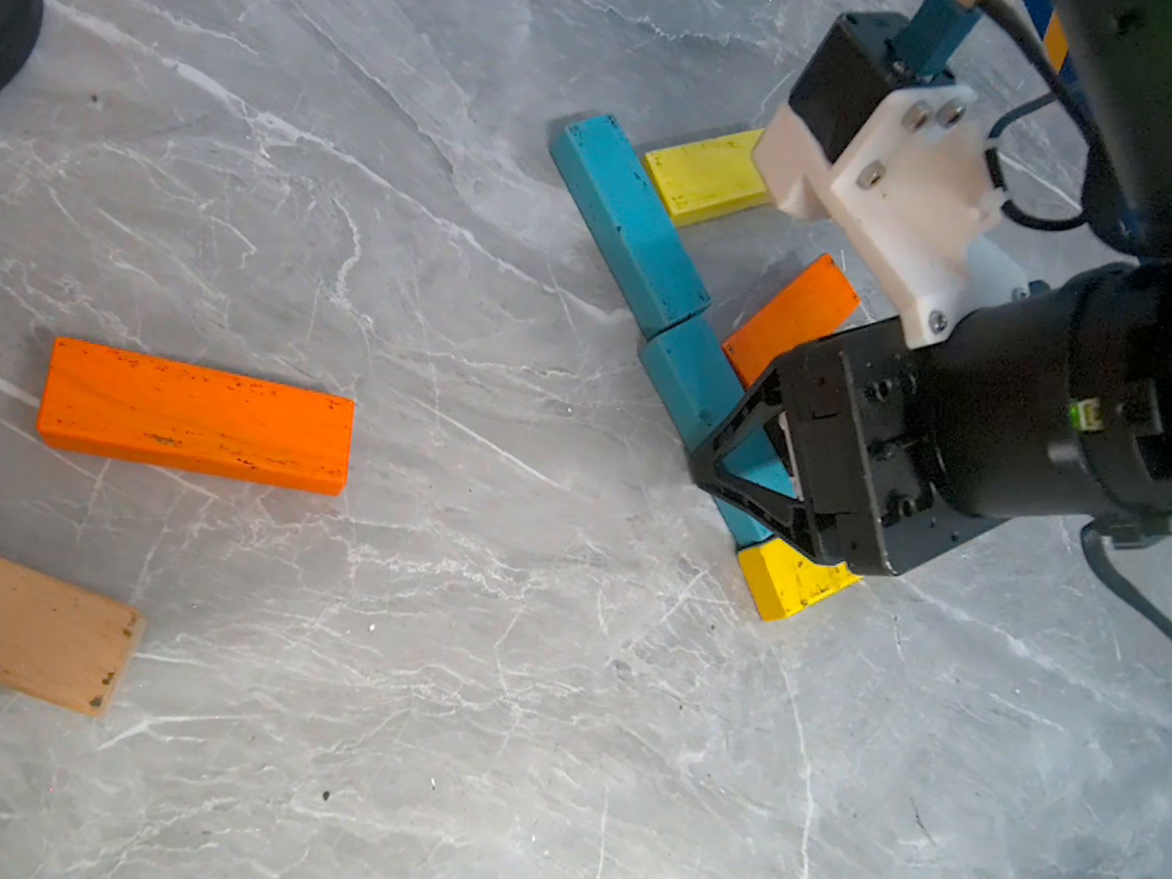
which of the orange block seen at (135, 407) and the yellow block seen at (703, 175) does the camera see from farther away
yellow block

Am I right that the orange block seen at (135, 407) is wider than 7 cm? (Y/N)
N

